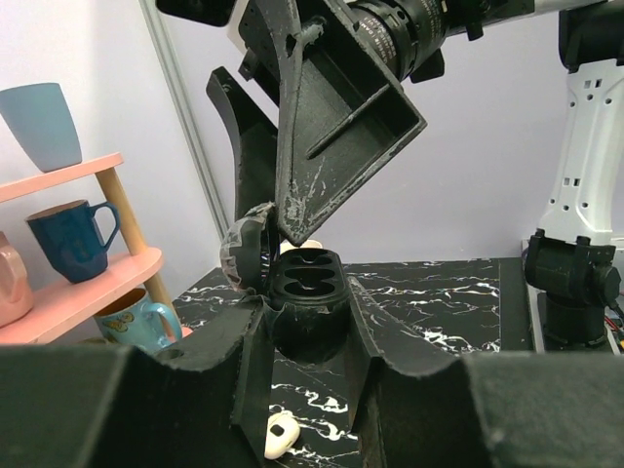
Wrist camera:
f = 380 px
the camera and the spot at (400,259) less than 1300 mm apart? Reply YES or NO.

YES

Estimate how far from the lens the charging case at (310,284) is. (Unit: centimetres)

around 11.6 cm

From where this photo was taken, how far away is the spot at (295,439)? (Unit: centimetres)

around 44.3 cm

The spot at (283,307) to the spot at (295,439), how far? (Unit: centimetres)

around 40.6 cm

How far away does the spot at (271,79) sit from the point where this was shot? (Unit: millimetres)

around 231 mm

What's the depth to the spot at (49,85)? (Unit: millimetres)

around 486 mm

